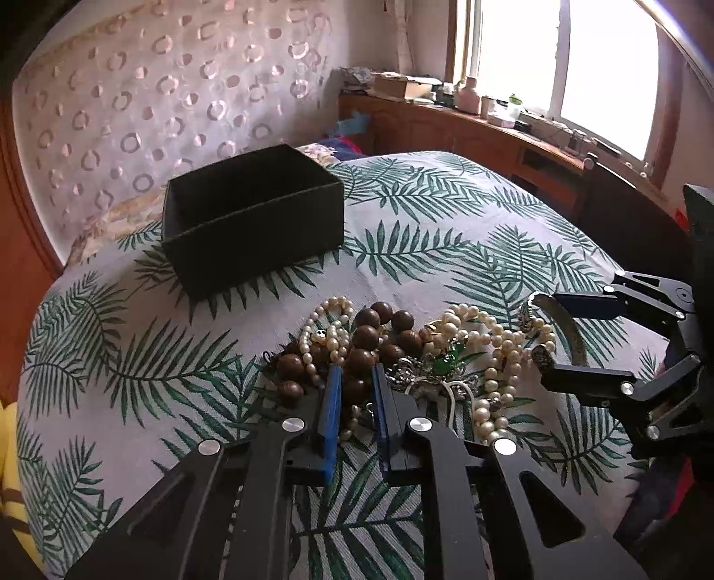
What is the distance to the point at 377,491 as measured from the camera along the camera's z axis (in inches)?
4.14

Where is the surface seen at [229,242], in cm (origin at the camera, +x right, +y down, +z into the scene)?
(-8.1, -3.9, 16.0)

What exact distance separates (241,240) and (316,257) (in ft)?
0.207

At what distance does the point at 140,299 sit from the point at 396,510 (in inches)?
9.22

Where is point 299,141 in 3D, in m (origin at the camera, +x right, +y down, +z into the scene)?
(-0.445, -1.264, 1.847)

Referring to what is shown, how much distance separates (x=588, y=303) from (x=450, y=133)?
1.471 m

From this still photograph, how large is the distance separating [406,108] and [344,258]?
1656 mm

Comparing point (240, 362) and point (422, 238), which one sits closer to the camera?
point (240, 362)

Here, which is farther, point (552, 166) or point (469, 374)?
point (552, 166)

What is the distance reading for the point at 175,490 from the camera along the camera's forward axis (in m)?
0.047

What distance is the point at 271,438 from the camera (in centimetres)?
7.1

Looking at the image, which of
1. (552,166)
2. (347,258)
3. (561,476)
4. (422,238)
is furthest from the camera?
(552,166)

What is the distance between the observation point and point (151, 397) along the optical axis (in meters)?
0.126

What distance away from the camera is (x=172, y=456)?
105 mm

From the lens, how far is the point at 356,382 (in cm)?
12.6

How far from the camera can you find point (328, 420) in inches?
3.27

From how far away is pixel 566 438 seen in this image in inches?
4.51
